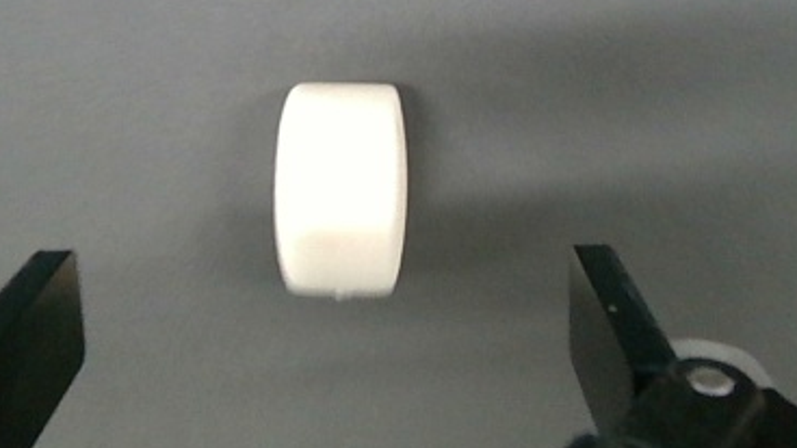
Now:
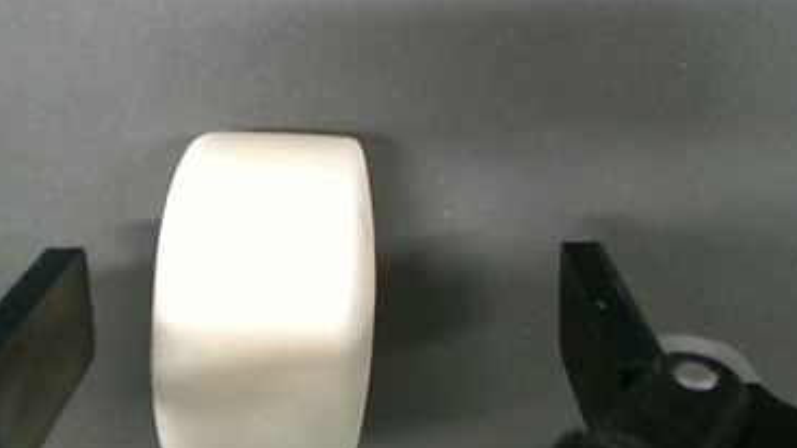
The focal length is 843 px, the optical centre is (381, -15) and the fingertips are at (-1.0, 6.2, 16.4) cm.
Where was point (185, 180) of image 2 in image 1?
[289, 117]
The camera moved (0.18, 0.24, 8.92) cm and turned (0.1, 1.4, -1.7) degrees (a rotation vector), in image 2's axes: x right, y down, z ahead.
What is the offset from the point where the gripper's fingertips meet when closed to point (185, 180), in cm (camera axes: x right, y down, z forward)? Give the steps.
Same point in image 1: (289, 117)
Lens distortion: small
Corrected for the turn = (289, 117) rotated by (-0.1, -1.4, 1.7) degrees = (264, 116)
Shift in x = 264 − 185 = 79 px
Pixels from centre = 264 − 381 = -117 px
Depth = (focal length × move right − pixels from centre × move ahead) / shift = (843 × 0.18 − (-117) × 8.92) / 79 = (151.74 − (-1043.64)) / 79 = 1195.38 / 79 = 15.1 cm
Right of the camera = (x − centre x) × depth / focal length = (185 − 381) × 15.1 / 843 = -3.5 cm
Down from the camera = (y − centre y) × depth / focal length = (180 − (-15)) × 15.1 / 843 = 3.5 cm
From the fingertips = (right, down, depth) − fingertips = (-3.5, 3.5, 15.1) − (-1.0, 6.2, 16.4) = (-2.5, -2.7, -1.3) cm
Would closing now pinch that exact spot? no
